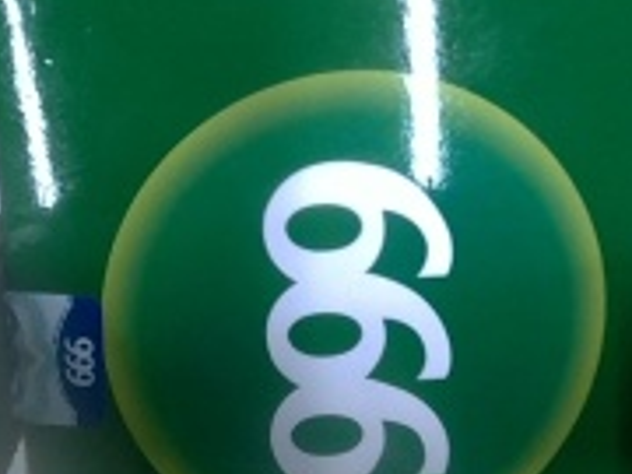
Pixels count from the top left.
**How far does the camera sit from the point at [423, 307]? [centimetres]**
8.2 cm, roughly.

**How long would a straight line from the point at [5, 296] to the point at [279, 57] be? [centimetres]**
Looks like 4.0 cm.

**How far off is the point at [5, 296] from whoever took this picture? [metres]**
Close to 0.082 m.

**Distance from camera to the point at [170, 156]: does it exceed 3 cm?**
Yes.

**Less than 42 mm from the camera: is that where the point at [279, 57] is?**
No.

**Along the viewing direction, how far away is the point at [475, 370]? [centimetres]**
Roughly 8.4 cm from the viewpoint.

